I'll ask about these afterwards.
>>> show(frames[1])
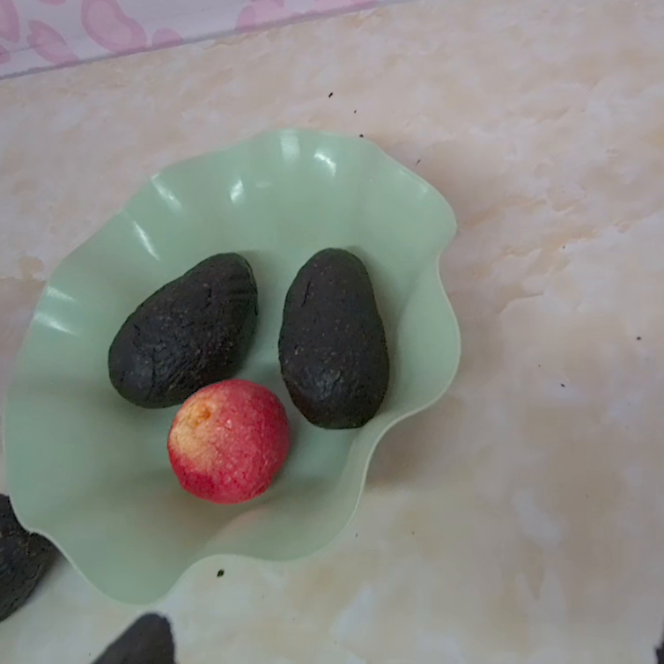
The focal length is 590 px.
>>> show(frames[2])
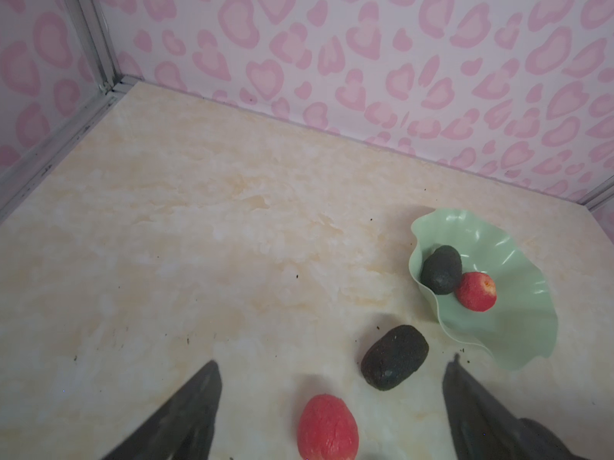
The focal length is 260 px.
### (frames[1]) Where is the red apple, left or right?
left

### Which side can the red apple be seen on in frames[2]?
right

